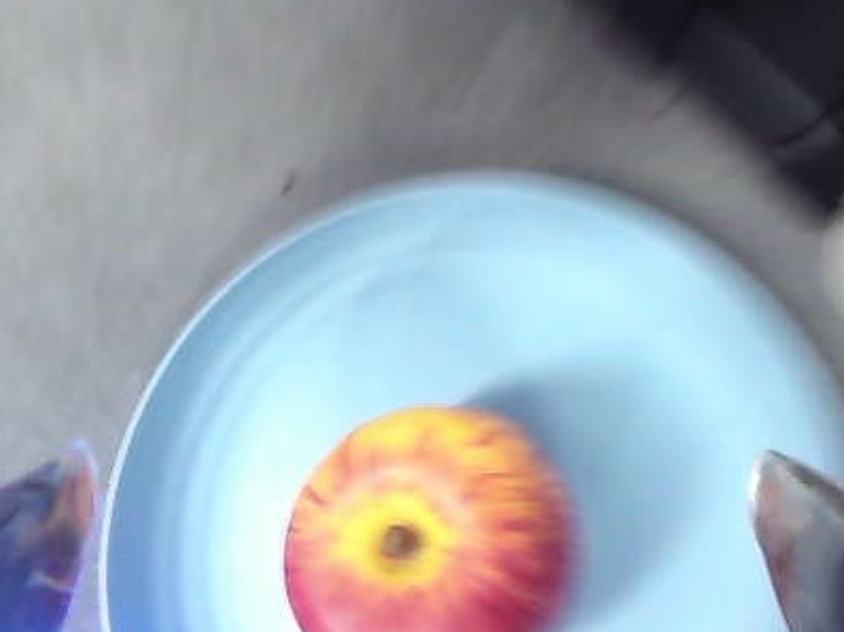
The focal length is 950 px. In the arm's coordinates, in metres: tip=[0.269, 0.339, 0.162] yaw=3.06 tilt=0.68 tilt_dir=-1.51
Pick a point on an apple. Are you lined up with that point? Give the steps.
Apple: pixel (429, 541)
Where the gripper would land if it went straight down: (465, 517)
Offset right in the picture ≈ -0.009 m
Offset up in the picture ≈ -0.005 m
Picture right, in the arm's axes = (cos(yaw), sin(yaw)) = (cos(3.06), sin(3.06)) = (-0.997, 0.082)
Picture up, in the arm's axes = (-sin(yaw), cos(yaw)) = (-0.082, -0.997)
Move = offset right × picture right + offset up × picture up = -0.009 × (-0.997, 0.082) + (-0.005) × (-0.082, -0.997) = (0.009, 0.004) m
New position = tip + move = (0.269, 0.339) + (0.009, 0.004) = (0.278, 0.343) m
Distance to move = √(0.009² + 0.004²) = 0.010 m
Lined up (within 0.02 m)? 0.010 < 0.02, so yes
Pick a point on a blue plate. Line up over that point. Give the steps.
Blue plate: pixel (548, 302)
Where the gripper would land if it went straight down: (465, 517)
Offset right in the picture ≈ 0.020 m
Offset up in the picture ≈ 0.066 m
Picture right, in the arm's axes = (cos(yaw), sin(yaw)) = (cos(3.06), sin(3.06)) = (-0.997, 0.082)
Picture up, in the arm's axes = (-sin(yaw), cos(yaw)) = (-0.082, -0.997)
Move = offset right × picture right + offset up × picture up = 0.020 × (-0.997, 0.082) + 0.066 × (-0.082, -0.997) = (-0.025, -0.064) m
New position = tip + move = (0.269, 0.339) + (-0.025, -0.064) = (0.244, 0.275) m
Distance to move = √((-0.025)² + (-0.064)²) = 0.069 m
Lined up to begin with (within 0.02 m)? 0.069 ≥ 0.02, so no
